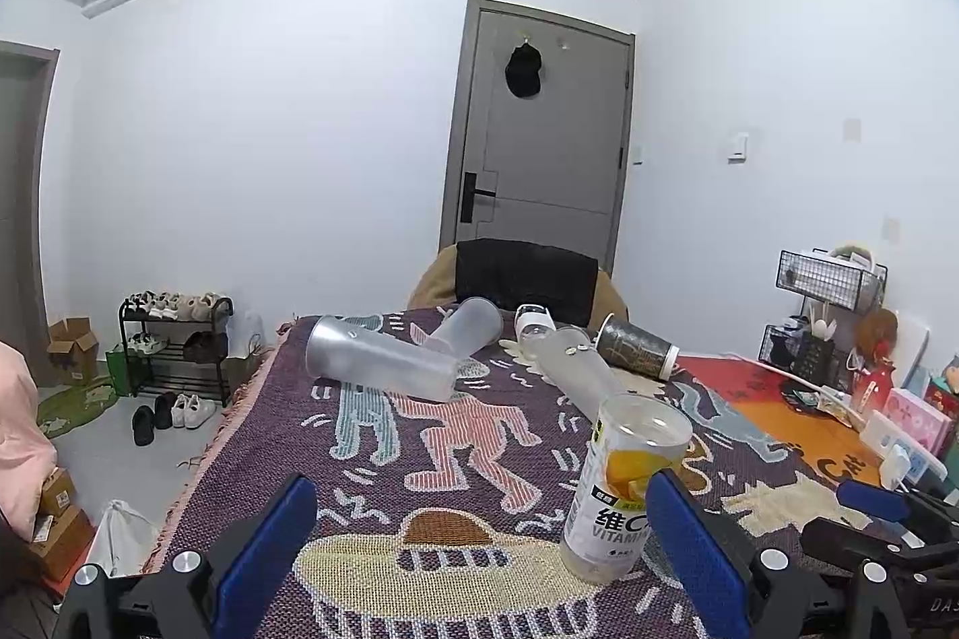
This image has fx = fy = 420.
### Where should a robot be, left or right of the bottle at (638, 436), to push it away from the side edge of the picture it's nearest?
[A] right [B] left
[A] right

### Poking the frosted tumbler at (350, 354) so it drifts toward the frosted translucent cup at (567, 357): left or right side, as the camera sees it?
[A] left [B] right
[A] left

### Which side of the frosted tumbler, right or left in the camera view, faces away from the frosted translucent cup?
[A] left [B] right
[A] left

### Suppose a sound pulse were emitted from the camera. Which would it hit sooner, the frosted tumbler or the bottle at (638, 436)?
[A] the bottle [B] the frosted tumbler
[A] the bottle

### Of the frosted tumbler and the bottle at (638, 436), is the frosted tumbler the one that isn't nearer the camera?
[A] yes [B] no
[A] yes

